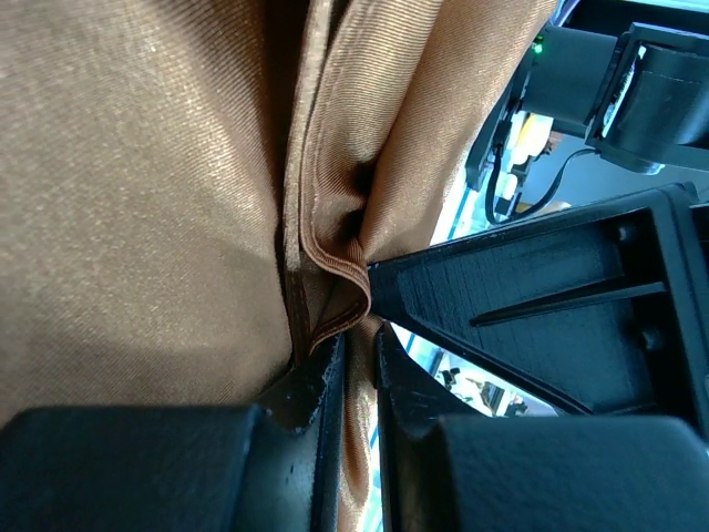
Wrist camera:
Tell me the distance from the camera to the spot at (167,457). Measure in centimeters.
=> About 3.1 cm
Measured from the camera, is the spot at (609,466) farther than the spot at (285,22)?
=> No
what is distance of the spot at (266,160) to the camera
Measure in centimeters.
=> About 8.9 cm
